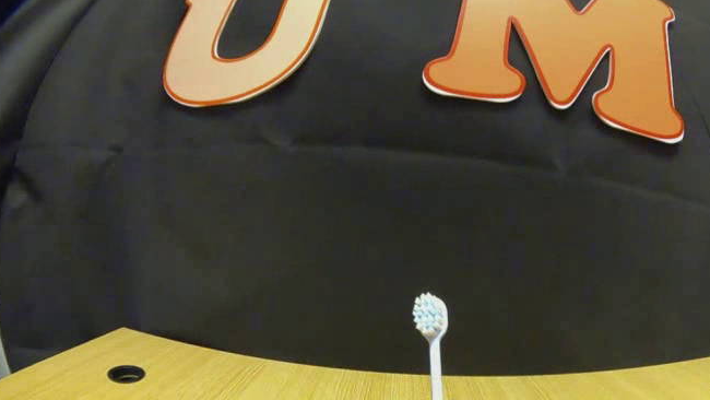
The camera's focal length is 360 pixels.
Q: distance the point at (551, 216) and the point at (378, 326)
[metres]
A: They're about 0.290 metres apart.
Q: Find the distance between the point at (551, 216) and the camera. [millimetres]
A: Maybe 407 millimetres.
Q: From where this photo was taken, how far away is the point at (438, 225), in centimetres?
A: Maybe 43.0 centimetres.
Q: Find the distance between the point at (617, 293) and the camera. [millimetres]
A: That's 394 millimetres.
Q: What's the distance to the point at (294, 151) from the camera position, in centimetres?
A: I'd say 45.2 centimetres.
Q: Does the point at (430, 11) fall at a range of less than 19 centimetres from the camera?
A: no
